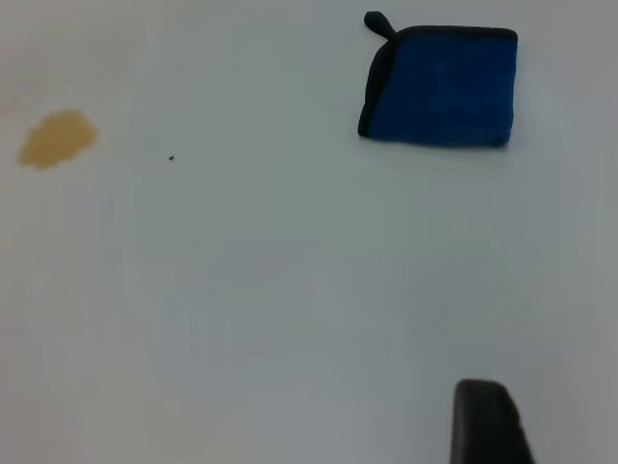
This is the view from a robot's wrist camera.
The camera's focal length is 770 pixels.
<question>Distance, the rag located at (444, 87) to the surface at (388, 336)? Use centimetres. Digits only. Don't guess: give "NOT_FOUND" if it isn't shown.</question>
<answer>20.4</answer>
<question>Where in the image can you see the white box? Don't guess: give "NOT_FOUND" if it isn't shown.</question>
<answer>NOT_FOUND</answer>
